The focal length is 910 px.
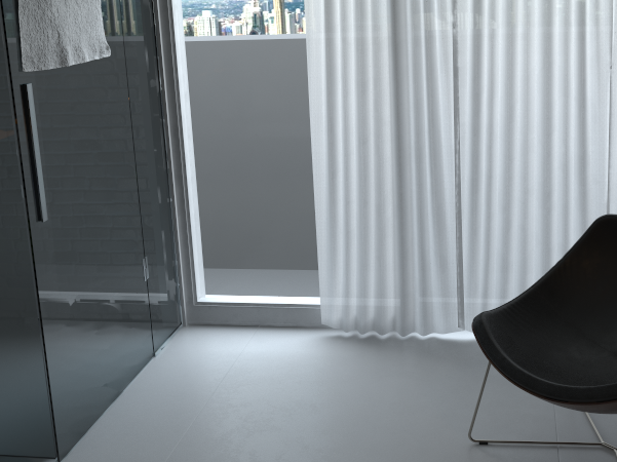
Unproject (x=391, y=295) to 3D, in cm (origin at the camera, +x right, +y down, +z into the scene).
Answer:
(36, 28, 397)

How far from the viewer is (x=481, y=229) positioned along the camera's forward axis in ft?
12.4

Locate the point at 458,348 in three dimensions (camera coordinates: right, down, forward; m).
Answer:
(0.63, 0.49, 3.83)

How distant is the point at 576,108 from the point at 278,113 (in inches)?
49.8

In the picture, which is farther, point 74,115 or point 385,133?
point 385,133

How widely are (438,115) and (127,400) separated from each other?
166cm

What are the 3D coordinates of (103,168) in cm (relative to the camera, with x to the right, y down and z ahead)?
(-76, -23, 342)

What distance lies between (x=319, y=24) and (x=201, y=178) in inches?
35.7

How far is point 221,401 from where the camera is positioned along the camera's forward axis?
3511 millimetres

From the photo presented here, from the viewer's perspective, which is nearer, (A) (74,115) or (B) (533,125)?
(A) (74,115)

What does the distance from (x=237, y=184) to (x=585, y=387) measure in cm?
199

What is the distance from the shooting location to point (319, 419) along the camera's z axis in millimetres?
3327

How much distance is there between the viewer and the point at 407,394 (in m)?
3.46

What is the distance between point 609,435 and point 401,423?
2.34ft

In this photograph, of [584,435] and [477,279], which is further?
[477,279]

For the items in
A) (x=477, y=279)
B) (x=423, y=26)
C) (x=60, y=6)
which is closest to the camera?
(x=60, y=6)

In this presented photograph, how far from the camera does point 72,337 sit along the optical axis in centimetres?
322

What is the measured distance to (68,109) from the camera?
3143mm

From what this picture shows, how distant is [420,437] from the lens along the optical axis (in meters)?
3.15

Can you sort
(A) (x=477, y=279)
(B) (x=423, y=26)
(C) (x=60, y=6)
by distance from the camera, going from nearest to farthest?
(C) (x=60, y=6) → (B) (x=423, y=26) → (A) (x=477, y=279)

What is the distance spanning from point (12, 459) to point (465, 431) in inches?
60.6

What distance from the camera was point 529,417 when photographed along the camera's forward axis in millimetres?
3233

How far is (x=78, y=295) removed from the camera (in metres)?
3.26
